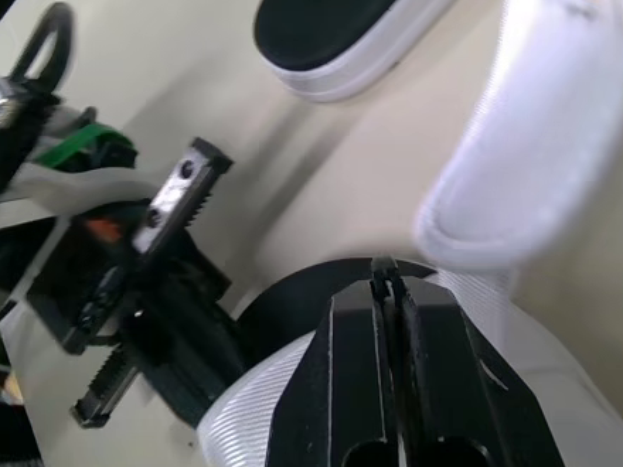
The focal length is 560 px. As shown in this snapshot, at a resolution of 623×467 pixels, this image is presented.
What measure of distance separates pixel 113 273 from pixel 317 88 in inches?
4.57

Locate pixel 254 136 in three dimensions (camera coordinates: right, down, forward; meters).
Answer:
(-0.028, -0.047, 0.273)

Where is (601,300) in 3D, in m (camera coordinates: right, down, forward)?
(0.085, 0.020, 0.157)

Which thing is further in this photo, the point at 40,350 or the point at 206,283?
the point at 40,350

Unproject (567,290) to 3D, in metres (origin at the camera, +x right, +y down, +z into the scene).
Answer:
(0.078, 0.017, 0.164)

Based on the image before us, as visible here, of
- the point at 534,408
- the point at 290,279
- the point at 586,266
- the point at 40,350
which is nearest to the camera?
the point at 534,408

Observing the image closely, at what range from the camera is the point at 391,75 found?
23.2cm

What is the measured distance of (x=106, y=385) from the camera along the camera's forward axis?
0.666ft

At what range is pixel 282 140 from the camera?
261 mm

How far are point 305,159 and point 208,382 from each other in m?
0.111

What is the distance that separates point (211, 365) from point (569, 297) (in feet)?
0.372

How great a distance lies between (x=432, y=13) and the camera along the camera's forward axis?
21.9 cm

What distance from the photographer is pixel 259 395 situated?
0.475 ft

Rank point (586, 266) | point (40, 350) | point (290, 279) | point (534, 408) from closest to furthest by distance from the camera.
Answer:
point (534, 408) < point (586, 266) < point (290, 279) < point (40, 350)

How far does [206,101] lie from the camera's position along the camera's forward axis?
0.305 m

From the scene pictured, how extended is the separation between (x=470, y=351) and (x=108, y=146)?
0.166 m

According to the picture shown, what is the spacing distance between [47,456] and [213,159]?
8.10 inches

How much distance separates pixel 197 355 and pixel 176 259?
3.6cm

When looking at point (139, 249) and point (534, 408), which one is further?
point (139, 249)

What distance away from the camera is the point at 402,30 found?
219mm

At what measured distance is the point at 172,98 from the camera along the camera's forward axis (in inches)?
12.82

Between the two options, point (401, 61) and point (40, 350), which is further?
point (40, 350)

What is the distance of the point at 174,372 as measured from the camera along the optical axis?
182 mm
